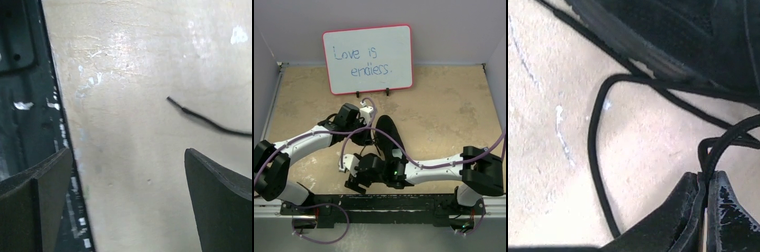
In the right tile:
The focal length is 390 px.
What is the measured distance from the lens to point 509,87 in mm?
194

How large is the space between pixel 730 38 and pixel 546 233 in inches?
5.31

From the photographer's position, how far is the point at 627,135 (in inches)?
8.19

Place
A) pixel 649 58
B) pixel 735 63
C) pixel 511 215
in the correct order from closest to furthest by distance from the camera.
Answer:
pixel 735 63, pixel 649 58, pixel 511 215

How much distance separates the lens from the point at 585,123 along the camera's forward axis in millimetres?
203

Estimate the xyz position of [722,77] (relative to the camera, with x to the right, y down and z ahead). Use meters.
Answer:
(0.038, -0.021, 0.162)

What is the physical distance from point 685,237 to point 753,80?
90 mm

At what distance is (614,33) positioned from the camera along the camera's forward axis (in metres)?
0.17

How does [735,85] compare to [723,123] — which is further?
[723,123]

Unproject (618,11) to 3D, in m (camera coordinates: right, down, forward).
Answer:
(-0.006, -0.046, 0.159)

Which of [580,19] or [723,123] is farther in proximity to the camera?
[723,123]

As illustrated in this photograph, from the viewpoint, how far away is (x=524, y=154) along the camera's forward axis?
20.1 centimetres

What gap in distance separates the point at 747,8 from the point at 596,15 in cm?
6.6

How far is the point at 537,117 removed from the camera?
19.9 cm

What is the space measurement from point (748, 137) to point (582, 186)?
0.313ft

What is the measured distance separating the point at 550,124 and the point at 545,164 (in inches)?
0.78

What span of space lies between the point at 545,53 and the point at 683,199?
0.377 feet

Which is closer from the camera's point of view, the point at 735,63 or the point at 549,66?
the point at 735,63

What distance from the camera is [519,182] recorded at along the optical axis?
0.667 ft

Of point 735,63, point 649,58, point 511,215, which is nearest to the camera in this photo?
point 735,63

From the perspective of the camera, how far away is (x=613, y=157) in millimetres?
209

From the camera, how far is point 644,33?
163mm

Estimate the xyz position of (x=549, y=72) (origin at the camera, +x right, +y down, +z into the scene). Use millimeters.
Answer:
(-38, -25, 196)
